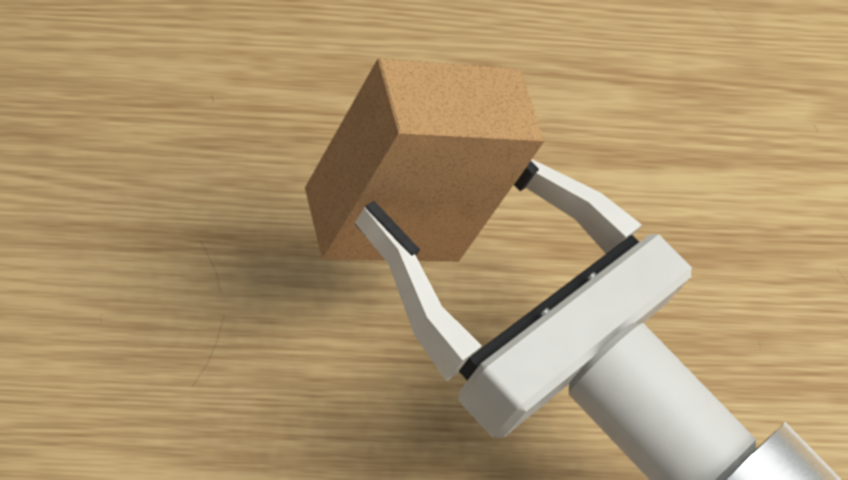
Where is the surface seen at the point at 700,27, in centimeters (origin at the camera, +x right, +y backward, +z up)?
(15.3, -97.6, 11.7)

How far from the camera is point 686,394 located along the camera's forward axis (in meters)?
0.724

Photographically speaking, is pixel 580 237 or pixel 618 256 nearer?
pixel 618 256

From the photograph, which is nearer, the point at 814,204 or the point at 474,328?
the point at 474,328

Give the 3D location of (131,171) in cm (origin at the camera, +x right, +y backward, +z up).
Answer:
(-14.8, -89.5, 3.5)

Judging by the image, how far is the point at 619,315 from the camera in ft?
2.445

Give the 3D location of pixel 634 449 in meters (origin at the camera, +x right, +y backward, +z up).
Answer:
(0.087, -0.728, -0.086)

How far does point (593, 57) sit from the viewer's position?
3.145 ft

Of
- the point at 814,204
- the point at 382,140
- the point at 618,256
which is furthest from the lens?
the point at 814,204

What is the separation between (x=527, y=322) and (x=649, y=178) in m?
0.208

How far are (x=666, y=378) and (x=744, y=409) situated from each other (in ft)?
0.447

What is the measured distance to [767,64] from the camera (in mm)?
965

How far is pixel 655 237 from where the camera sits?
0.780 meters

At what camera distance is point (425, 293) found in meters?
0.721

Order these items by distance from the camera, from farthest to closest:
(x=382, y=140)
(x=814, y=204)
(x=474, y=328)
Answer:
1. (x=814, y=204)
2. (x=474, y=328)
3. (x=382, y=140)

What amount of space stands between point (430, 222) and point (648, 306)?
10.2 cm

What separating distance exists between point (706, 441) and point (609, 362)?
0.165 ft

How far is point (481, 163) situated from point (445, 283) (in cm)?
14.0

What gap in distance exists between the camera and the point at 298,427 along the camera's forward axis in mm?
824

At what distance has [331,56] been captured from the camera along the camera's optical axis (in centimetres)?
94.5

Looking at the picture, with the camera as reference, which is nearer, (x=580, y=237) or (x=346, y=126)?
(x=346, y=126)

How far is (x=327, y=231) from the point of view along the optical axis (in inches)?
30.48

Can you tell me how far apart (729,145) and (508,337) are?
0.259 m
